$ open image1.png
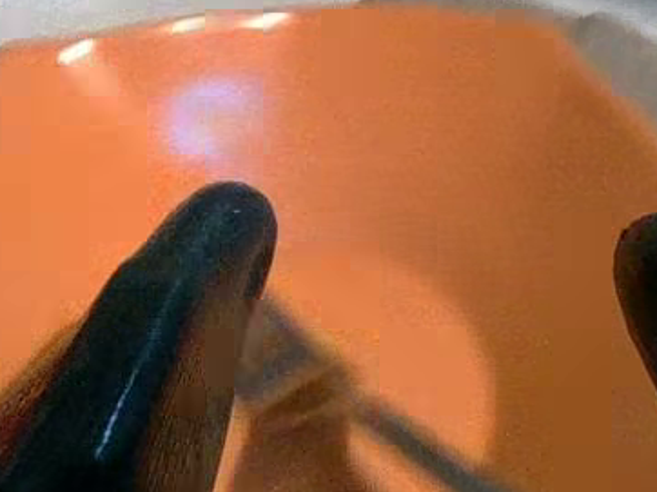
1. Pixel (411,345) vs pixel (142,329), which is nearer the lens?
pixel (142,329)
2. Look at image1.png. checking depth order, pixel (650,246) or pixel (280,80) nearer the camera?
pixel (650,246)
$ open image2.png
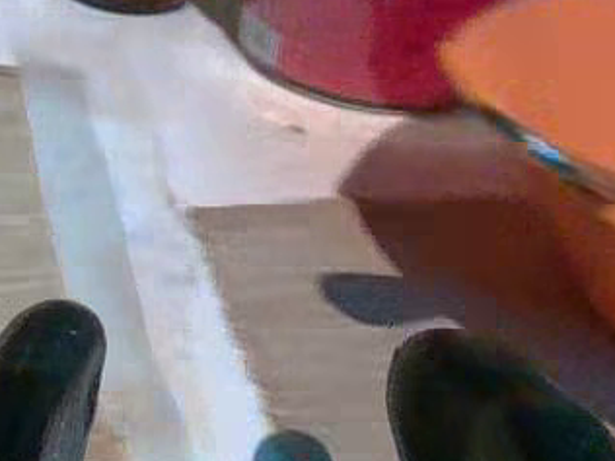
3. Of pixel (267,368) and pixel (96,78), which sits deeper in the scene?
pixel (96,78)
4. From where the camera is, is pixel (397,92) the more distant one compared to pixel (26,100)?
yes
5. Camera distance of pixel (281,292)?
199 mm
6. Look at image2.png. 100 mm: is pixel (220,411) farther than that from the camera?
yes
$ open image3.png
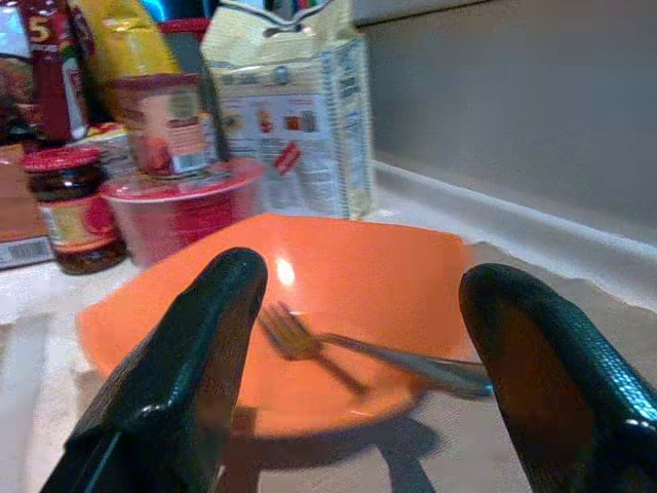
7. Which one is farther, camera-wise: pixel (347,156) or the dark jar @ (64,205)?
pixel (347,156)
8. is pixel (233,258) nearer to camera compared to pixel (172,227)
yes
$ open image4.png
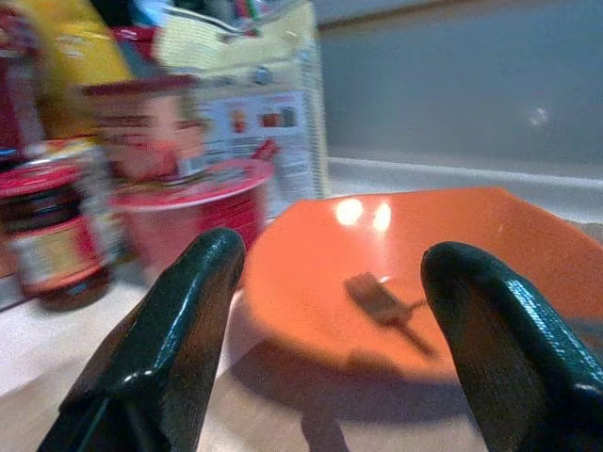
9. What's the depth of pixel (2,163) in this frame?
284 mm
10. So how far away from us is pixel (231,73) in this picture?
355 mm
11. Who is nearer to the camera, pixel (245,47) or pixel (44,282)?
pixel (44,282)
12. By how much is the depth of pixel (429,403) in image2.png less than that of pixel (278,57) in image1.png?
116 mm
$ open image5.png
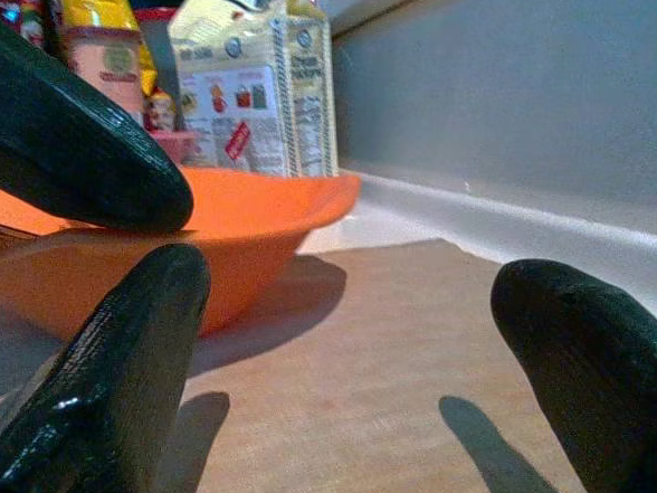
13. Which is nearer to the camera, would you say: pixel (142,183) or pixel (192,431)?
pixel (142,183)
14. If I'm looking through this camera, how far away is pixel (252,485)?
114 mm
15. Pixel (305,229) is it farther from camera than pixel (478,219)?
no
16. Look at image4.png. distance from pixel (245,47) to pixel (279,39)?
34 mm
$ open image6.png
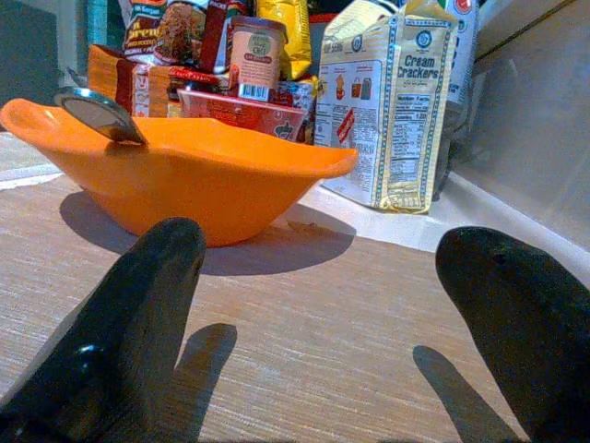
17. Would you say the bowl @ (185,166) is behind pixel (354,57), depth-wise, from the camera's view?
no
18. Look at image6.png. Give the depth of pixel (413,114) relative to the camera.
347 mm
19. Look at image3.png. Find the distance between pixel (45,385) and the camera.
242 mm
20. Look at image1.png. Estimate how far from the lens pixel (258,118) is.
210 mm
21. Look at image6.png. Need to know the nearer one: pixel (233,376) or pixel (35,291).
pixel (233,376)
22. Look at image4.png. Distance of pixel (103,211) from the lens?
322 mm
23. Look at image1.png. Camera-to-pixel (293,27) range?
210 mm
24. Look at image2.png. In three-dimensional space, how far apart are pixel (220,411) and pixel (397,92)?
169 mm
